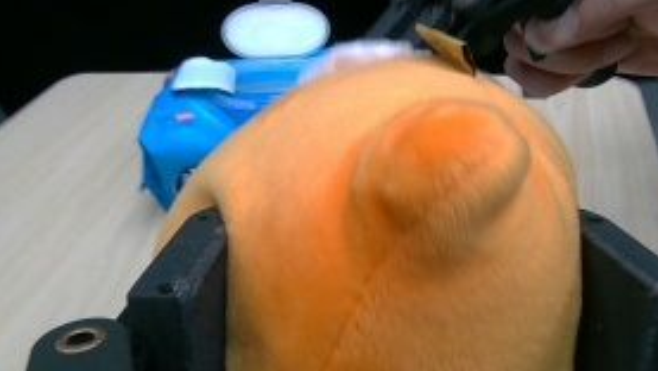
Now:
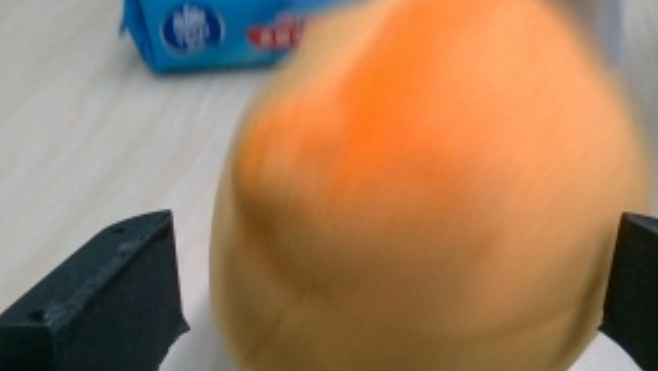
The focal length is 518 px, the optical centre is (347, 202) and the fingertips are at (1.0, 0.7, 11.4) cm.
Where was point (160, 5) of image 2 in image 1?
[171, 168]
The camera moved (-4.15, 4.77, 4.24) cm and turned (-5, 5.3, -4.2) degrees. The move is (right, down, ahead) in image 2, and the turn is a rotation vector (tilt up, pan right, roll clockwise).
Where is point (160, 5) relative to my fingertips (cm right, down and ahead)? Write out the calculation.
Match in image 1: (171, 168)
Lens distortion: small
Without the rotation = (171, 168) rotated by (5, -5.3, 4.2) degrees = (118, 105)
Shift in y = 105 - 5 = 100 px
Pixels from centre = 105 - 202 = -97 px
Depth = (focal length * move down - pixels from centre * move ahead) / shift = (518 * 4.77 - (-97) * 4.24) / 100 = (2470.86 - (-411.28)) / 100 = 2882.14 / 100 = 28.8 cm
Right of the camera = (x - centre x) * depth / focal length = (160 - 347) * 28.8 / 518 = -10.4 cm
Down from the camera = (y - centre y) * depth / focal length = (5 - 202) * 28.8 / 518 = -11.0 cm
Offset = (right, down, depth) - fingertips = (-10.4, -11.0, 28.8) - (1.0, 0.7, 11.4) = (-11.4, -11.7, 17.4) cm
Is that point where the fingertips would close? no
